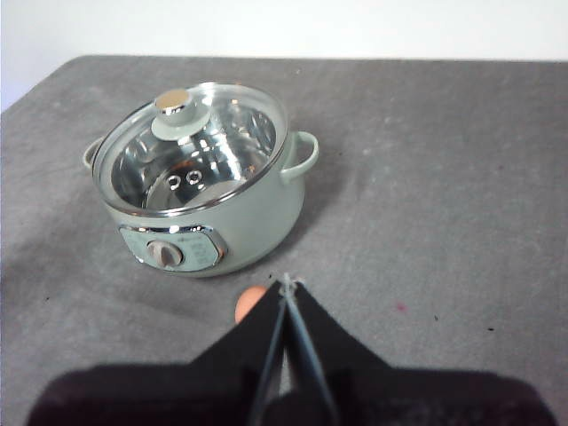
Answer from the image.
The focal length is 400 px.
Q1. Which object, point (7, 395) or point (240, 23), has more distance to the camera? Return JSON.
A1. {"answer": "point (240, 23)"}

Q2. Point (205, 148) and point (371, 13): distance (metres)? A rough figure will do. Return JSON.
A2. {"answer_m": 0.41}

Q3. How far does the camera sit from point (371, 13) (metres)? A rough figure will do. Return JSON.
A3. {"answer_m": 0.72}

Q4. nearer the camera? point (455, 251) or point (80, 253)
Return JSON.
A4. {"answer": "point (455, 251)"}

